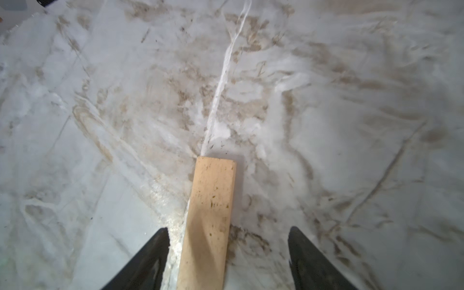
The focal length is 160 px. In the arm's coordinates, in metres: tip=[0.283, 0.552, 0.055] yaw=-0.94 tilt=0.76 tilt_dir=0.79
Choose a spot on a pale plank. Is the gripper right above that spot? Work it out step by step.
Pale plank: at (210, 213)
Going straight down, the gripper lands at: (235, 227)
Gap right in the image ≈ -0.015 m
Gap up in the image ≈ 0.010 m
Image right, in the arm's axes = (cos(yaw), sin(yaw)) = (cos(-0.94), sin(-0.94)) = (0.590, -0.808)
Image up, in the arm's axes = (-sin(yaw), cos(yaw)) = (0.808, 0.590)
Move = gap right × image right + gap up × image up = -0.015 × (0.590, -0.808) + 0.010 × (0.808, 0.590) = (-0.001, 0.018) m
New position = tip + move = (0.283, 0.552) + (-0.001, 0.018) = (0.282, 0.570) m
Length of the move = √((-0.001)² + 0.018²) = 0.018 m
Lined up (within 0.02 m)? 0.018 < 0.02, so yes
